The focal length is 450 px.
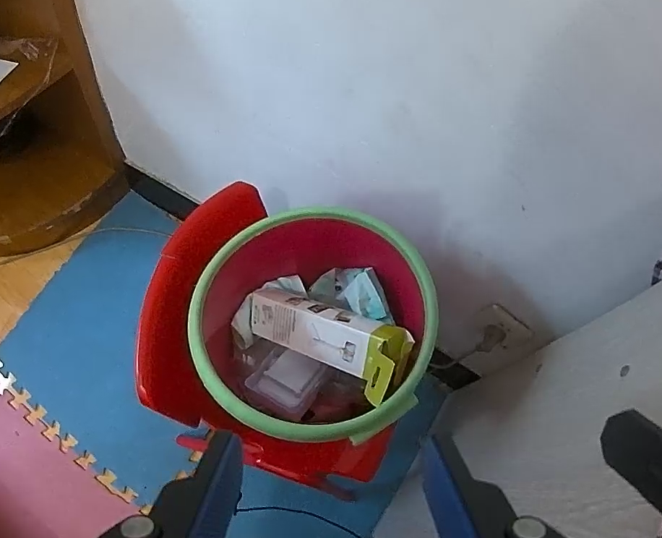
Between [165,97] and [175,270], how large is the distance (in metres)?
0.367

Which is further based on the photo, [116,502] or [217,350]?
[116,502]

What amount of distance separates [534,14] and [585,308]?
37.6 cm

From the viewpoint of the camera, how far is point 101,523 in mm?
696

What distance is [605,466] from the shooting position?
0.980 ft

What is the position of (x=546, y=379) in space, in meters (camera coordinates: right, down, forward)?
(0.279, 0.134, 0.509)

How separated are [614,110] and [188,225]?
428mm

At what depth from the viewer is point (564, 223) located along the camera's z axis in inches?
17.06

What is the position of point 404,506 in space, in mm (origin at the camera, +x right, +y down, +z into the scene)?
(134, 420, 702)

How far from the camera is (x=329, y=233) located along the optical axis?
50.9 cm

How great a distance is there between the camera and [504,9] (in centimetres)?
29.6

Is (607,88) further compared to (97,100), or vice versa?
(97,100)

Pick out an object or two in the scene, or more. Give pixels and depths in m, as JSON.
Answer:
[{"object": "long white carton", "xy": [325, 334], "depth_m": 0.480}, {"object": "grey panel", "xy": [563, 413], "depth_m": 0.422}]

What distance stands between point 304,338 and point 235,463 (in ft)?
1.290

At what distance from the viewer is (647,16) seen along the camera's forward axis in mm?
224

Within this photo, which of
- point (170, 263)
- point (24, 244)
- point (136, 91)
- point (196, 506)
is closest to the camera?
point (196, 506)

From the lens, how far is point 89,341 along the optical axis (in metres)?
0.850

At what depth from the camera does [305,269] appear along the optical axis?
0.567 meters
